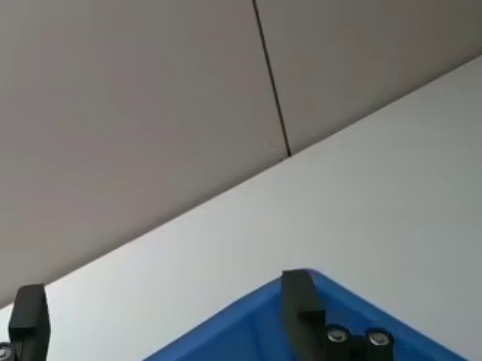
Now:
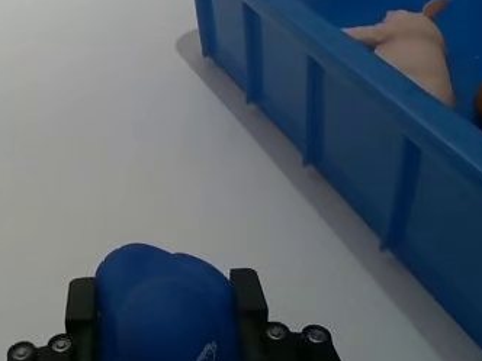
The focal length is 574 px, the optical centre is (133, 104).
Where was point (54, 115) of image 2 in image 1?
out of view
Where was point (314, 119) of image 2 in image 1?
out of view
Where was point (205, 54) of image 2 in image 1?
out of view
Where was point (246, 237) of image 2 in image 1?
out of view
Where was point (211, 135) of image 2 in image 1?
out of view
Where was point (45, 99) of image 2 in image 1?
out of view
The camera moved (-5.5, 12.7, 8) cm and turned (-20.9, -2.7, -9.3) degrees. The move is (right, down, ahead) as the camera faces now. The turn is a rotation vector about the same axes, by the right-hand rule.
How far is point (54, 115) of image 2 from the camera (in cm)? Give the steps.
In image 1: out of view, so can't triangulate
Estimated depth ≈ 26.9 cm
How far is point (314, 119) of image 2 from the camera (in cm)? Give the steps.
In image 1: out of view, so can't triangulate
Estimated depth ≈ 20.2 cm
